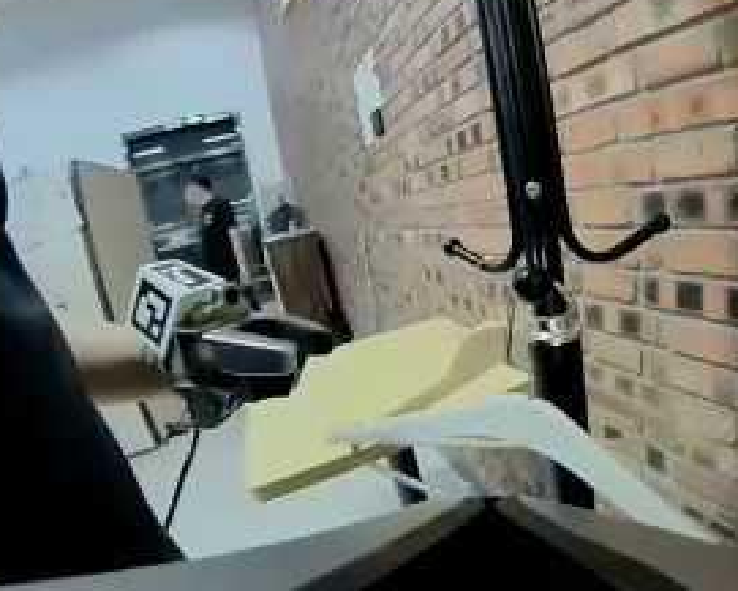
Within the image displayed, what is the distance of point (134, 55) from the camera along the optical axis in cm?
511.1

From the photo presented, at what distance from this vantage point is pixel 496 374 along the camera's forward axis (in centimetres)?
78.8

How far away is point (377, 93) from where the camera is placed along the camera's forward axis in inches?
55.46

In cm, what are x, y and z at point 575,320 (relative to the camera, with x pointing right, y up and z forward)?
(17.7, -2.2, 32.3)

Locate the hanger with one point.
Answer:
(526, 420)

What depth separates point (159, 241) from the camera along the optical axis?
559.2cm

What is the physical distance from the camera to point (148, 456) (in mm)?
2730

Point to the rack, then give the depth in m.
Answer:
(505, 20), 0.286 m

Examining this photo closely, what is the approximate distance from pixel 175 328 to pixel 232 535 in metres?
1.77

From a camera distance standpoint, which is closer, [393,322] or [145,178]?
[393,322]

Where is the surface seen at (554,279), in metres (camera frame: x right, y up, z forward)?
(0.152, 0.014, 0.316)

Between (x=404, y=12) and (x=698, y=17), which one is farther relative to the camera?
(x=404, y=12)

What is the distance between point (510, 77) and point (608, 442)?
2.224ft

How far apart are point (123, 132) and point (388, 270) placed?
5.24 metres

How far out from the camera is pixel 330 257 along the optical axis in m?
3.45

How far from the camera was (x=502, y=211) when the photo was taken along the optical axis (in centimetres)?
83.0

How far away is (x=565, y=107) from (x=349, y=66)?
52.64 inches

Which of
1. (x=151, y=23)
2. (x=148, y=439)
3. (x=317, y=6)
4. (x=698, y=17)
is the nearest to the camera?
(x=698, y=17)

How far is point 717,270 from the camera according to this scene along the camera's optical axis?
37.2cm
